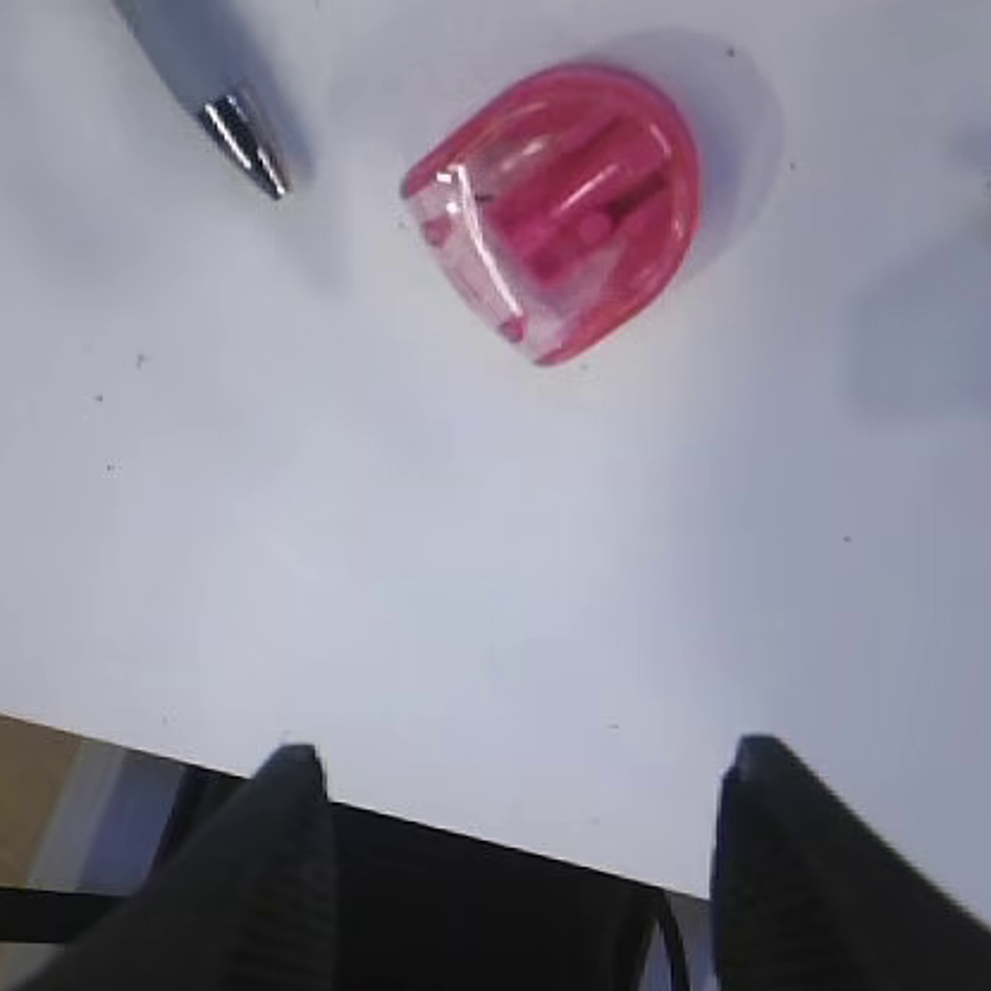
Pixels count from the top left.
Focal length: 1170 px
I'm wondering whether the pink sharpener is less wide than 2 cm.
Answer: No
